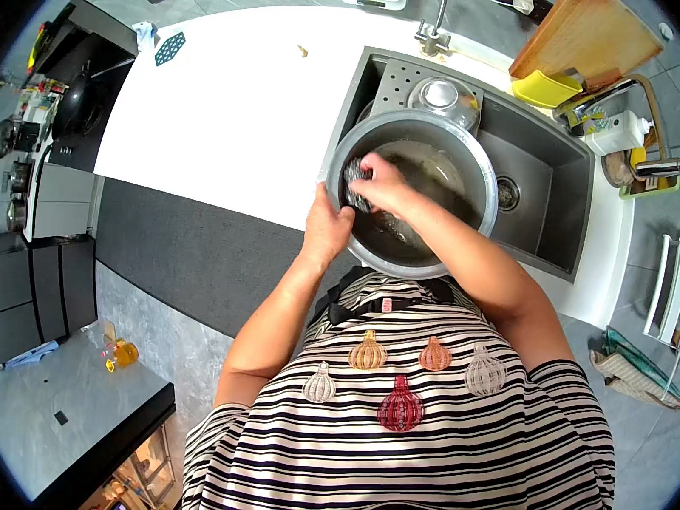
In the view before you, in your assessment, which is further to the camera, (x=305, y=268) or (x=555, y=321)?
(x=305, y=268)

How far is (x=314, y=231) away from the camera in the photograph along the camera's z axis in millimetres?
369

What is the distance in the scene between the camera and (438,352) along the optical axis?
0.22 metres

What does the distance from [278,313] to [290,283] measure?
0.04m

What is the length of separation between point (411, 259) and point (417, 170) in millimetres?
186

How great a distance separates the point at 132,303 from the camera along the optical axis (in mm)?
1611

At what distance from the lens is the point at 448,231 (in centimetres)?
31.4

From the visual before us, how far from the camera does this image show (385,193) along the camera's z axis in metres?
0.35

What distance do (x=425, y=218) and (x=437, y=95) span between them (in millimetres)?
310

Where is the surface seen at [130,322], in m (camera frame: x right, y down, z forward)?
(-1.798, 0.562, 1.642)

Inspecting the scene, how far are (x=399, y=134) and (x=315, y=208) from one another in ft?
0.71

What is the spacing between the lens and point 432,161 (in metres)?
0.48

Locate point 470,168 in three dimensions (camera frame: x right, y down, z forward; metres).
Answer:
(0.232, -0.156, 0.408)

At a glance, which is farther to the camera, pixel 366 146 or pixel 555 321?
pixel 366 146

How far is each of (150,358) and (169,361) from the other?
24.5 cm

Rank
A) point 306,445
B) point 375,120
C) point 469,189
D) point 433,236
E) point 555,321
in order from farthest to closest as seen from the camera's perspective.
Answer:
point 469,189 > point 375,120 > point 433,236 > point 555,321 > point 306,445

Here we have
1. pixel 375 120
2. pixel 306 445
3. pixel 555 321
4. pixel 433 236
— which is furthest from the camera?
pixel 375 120

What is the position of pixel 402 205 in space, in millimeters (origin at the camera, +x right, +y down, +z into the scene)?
(84, -67, 345)

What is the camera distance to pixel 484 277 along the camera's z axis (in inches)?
11.22

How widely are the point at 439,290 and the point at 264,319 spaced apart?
257mm

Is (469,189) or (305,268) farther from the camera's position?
(469,189)

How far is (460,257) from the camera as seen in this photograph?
1.025ft

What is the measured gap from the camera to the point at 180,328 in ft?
5.18
